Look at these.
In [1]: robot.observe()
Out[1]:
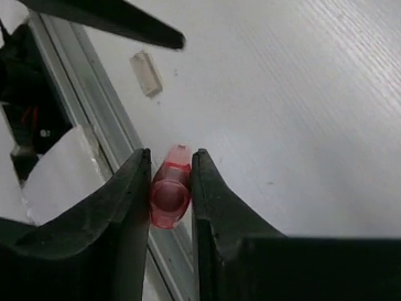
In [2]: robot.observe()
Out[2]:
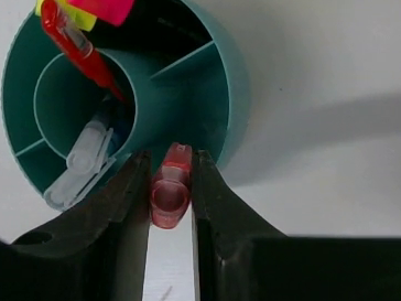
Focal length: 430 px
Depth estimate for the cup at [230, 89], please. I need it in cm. 22
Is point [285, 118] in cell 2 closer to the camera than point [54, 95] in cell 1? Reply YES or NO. YES
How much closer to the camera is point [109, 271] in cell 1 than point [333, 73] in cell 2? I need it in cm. 23
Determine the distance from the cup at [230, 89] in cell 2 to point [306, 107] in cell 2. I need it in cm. 11
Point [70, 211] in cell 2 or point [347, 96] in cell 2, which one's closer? point [70, 211] in cell 2
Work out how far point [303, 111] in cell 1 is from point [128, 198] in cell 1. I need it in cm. 33
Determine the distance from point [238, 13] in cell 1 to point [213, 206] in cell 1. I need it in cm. 38
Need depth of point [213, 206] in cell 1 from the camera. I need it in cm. 10
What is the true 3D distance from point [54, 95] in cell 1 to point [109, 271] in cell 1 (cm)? 55
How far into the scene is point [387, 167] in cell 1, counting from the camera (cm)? 37
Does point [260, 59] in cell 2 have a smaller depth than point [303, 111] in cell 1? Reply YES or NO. YES
